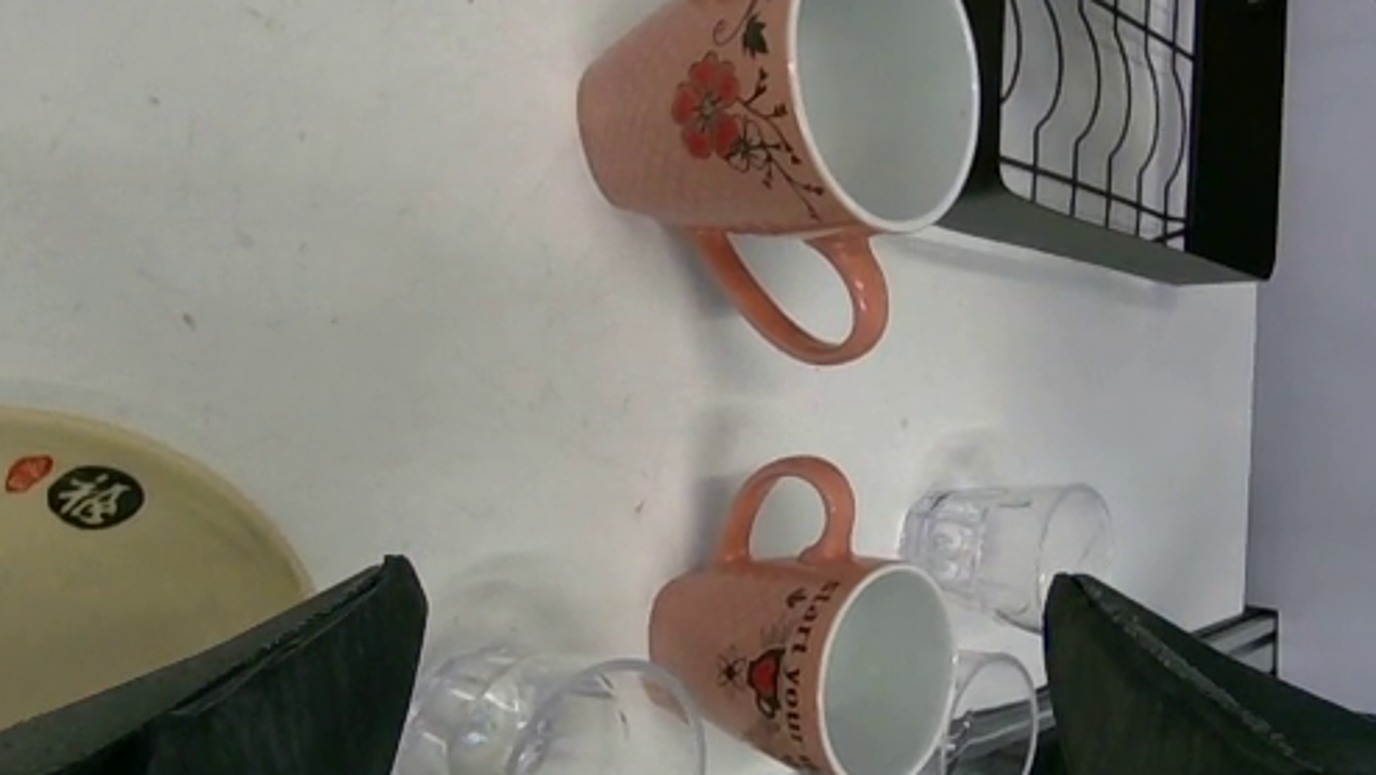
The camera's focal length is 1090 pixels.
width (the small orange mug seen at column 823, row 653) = 9.3 centimeters
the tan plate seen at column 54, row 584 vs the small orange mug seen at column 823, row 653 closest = The tan plate
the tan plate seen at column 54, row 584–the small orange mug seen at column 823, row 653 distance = 18.6 centimeters
